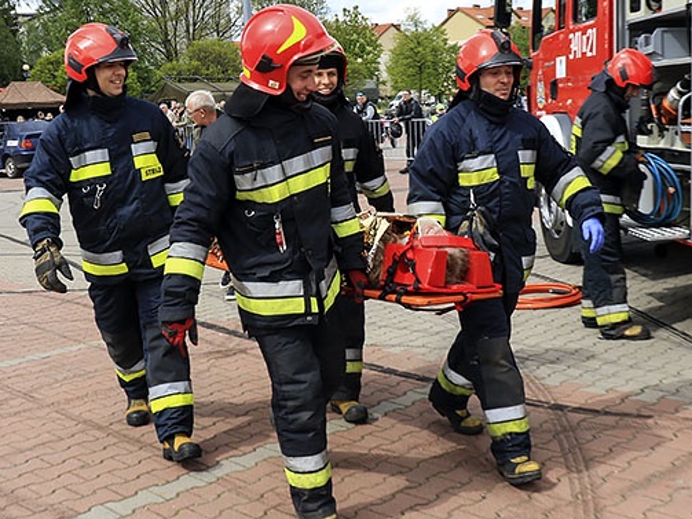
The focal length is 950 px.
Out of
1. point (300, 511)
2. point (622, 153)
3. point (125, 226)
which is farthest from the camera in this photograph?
point (622, 153)

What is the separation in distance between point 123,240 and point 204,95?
260 cm

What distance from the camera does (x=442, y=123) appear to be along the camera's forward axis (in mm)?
4333

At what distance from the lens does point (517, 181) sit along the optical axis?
431 cm

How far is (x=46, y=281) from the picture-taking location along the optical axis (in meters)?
4.52

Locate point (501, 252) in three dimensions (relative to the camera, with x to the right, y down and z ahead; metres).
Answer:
(0.71, -0.03, 4.34)

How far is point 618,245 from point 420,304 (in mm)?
3125

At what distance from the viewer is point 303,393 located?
145 inches

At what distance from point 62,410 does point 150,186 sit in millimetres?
1632

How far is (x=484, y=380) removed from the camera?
422 centimetres

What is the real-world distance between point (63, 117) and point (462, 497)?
261 centimetres

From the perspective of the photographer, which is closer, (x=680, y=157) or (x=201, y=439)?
(x=201, y=439)

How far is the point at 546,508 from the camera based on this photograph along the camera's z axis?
3927mm

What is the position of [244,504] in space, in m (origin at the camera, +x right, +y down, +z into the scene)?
(-0.44, 1.06, 4.17)

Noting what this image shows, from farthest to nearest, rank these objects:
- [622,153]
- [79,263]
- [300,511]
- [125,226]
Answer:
1. [79,263]
2. [622,153]
3. [125,226]
4. [300,511]

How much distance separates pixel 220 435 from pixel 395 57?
65662mm

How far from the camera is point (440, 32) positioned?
6855cm

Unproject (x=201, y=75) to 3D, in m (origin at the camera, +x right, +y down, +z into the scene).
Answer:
(-6.56, -8.40, 43.66)

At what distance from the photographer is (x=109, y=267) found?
4749mm

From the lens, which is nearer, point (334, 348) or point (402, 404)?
point (334, 348)

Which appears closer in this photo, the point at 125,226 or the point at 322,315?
the point at 322,315

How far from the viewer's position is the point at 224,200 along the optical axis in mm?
3671

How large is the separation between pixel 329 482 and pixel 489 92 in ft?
6.07
